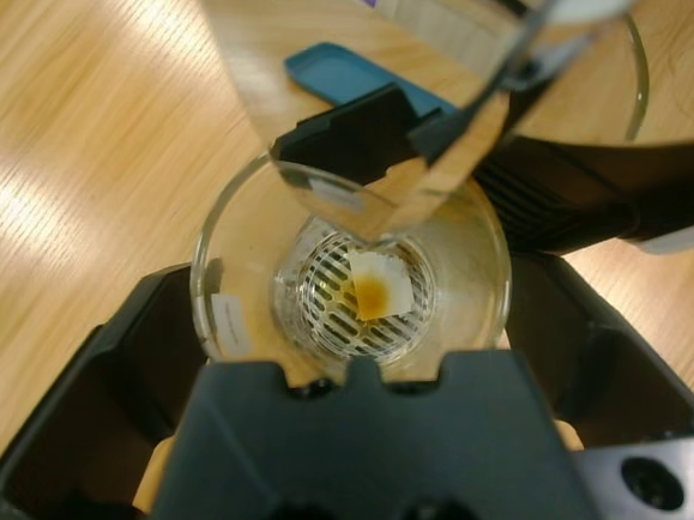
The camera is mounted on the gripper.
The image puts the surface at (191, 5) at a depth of 8.6 inches.
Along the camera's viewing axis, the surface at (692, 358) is 6.4 inches out.
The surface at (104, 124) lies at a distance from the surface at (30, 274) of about 3.7 inches.
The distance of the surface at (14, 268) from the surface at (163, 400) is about 7.5 inches.
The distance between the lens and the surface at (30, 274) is 8.0 inches.
